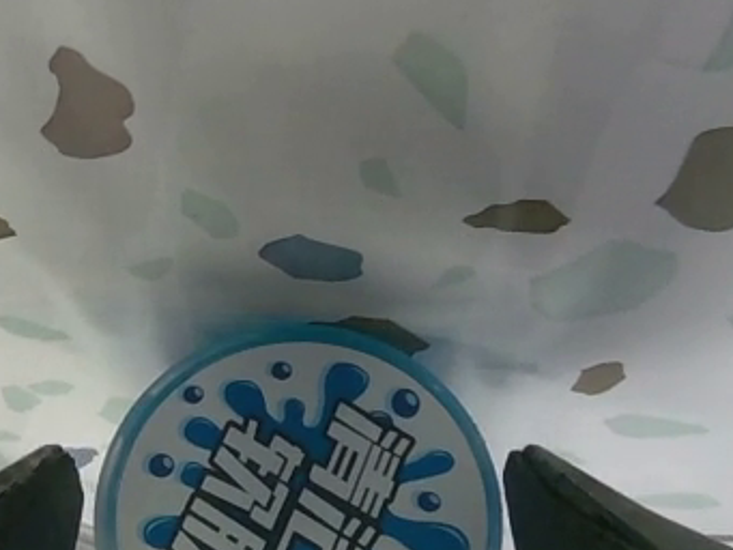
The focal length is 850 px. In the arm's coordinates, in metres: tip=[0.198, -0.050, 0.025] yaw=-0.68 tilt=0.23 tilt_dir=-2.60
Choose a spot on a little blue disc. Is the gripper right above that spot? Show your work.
Little blue disc: at (302, 529)
Where the gripper would land: (297, 354)
Gap right in the image ~ 0.004 m
Gap up in the image ~ 0.019 m (measured in the arm's xy plane; from this camera angle, the point appears below the landing spot)
Image right, in the arm's axes = (cos(yaw), sin(yaw)) = (cos(-0.68), sin(-0.68)) = (0.778, -0.629)
Image up, in the arm's axes = (-sin(yaw), cos(yaw)) = (0.629, 0.778)
Move = gap right * image right + gap up * image up = 0.004 * (0.778, -0.629) + 0.019 * (0.629, 0.778) = (0.015, 0.012) m
Goal = tip + move = (0.198, -0.050) + (0.015, 0.012) = (0.213, -0.038) m
Distance to move = sqrt(0.015**2 + 0.012**2) = 0.019 m
Lined up (within 0.02 m)? 0.019 < 0.02, so yes
